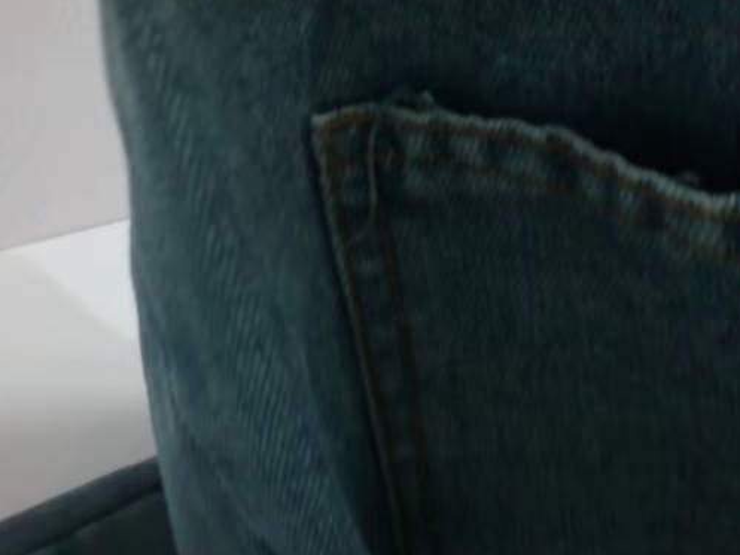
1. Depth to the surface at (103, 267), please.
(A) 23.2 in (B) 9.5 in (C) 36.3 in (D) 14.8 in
(D) 14.8 in
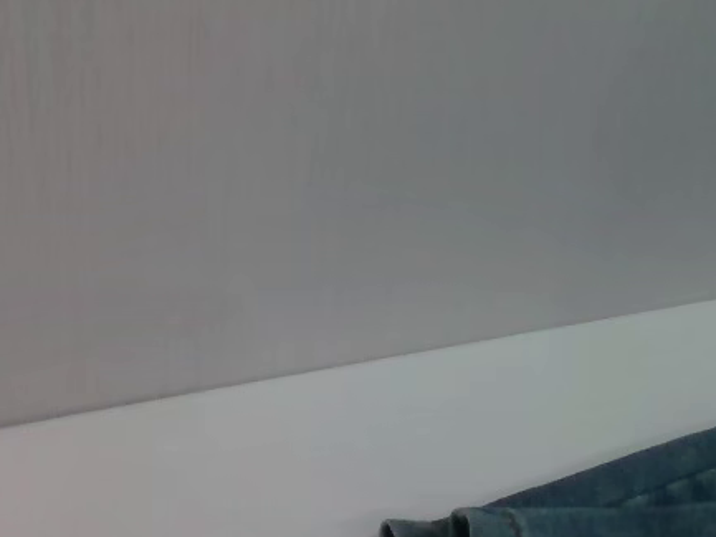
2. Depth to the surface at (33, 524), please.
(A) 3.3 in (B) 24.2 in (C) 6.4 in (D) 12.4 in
(D) 12.4 in
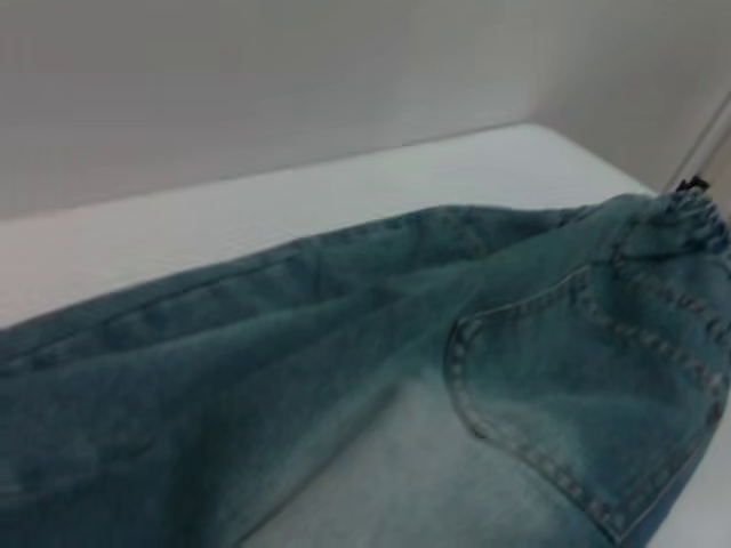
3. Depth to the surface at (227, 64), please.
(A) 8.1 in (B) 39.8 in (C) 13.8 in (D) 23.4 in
(C) 13.8 in
